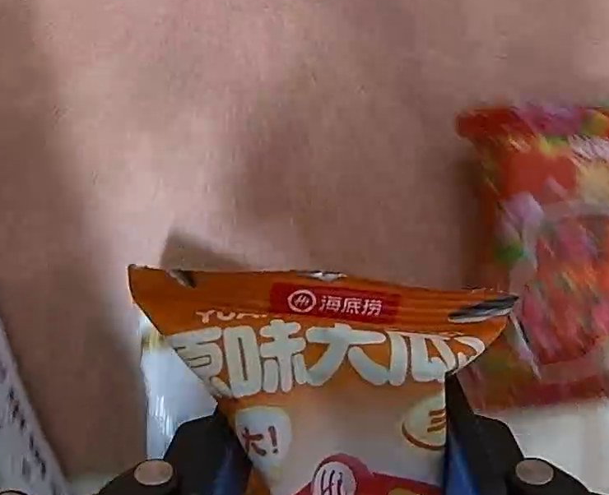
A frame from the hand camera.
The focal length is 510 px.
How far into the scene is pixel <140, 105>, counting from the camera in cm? 17.5
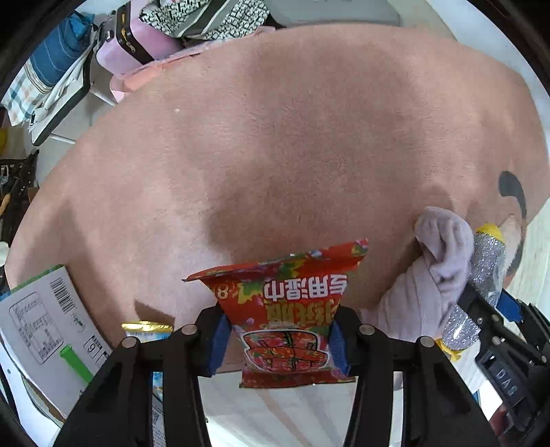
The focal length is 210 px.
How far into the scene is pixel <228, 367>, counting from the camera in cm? 16.3
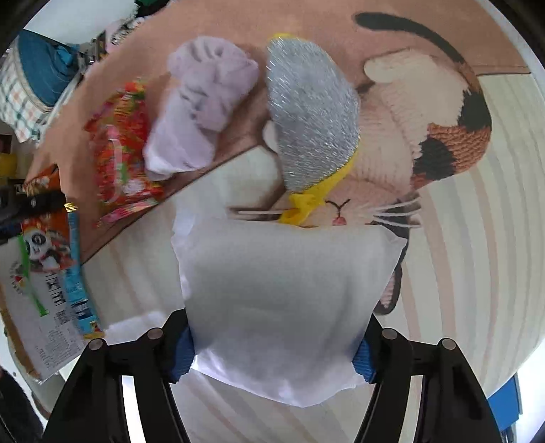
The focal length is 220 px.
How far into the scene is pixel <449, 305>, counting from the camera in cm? 11.2
